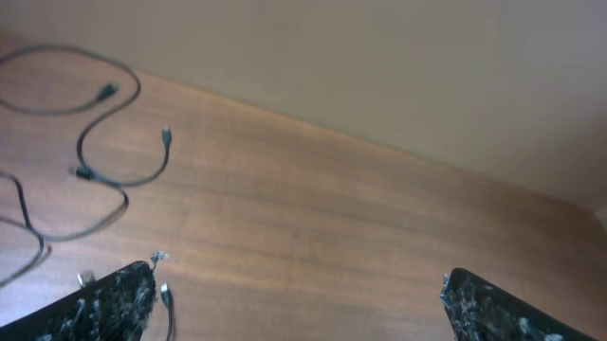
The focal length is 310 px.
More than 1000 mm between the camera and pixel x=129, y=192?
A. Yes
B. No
B.
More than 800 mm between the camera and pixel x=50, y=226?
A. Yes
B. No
B.
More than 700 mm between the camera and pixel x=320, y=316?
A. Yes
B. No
B.
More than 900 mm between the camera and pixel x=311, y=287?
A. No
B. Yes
A.
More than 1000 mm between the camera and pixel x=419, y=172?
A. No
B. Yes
A.
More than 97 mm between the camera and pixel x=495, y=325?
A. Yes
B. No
B.
